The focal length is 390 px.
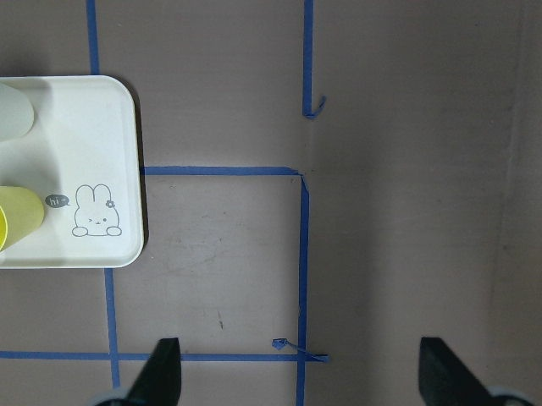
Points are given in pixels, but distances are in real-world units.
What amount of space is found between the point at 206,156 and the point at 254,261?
140 mm

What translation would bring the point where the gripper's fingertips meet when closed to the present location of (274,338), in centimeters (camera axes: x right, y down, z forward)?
(-1.0, 11.3, 33.9)

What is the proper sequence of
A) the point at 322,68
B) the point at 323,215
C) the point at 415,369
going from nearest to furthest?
the point at 322,68, the point at 323,215, the point at 415,369

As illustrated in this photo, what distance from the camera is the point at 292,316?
0.49 meters

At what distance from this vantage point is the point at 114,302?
49.1cm

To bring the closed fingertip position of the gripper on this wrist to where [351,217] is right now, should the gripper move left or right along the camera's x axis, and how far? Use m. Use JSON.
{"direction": "right", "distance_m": 0.081}

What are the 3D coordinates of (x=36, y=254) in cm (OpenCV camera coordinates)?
(-28.8, 6.0, 47.8)

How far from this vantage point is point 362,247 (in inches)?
18.81

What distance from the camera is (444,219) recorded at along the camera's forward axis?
1.547 ft

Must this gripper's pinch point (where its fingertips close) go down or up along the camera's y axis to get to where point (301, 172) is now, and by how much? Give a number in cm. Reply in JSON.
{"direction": "up", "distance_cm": 9.5}

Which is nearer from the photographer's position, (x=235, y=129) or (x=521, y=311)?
(x=235, y=129)

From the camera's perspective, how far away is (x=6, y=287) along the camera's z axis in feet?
1.60

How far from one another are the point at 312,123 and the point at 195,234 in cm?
19.3

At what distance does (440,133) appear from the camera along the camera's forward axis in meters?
0.45

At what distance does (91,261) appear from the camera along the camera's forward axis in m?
0.48

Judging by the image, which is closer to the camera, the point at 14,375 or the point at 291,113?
the point at 291,113

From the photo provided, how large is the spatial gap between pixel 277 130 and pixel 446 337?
1.102 feet

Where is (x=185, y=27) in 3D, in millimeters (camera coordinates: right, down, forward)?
(-96, -196, 434)

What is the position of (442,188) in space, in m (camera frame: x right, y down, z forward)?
(0.200, -0.020, 0.465)

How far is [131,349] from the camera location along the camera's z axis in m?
0.50

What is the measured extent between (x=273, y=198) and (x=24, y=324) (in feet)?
1.17

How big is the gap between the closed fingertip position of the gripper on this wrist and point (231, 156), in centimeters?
32.5

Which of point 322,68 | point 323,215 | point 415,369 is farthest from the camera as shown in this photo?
point 415,369

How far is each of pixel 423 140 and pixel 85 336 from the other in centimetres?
48.1

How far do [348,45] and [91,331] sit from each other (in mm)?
467

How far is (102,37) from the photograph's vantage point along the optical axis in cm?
43.6

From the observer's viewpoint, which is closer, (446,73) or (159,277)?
(446,73)
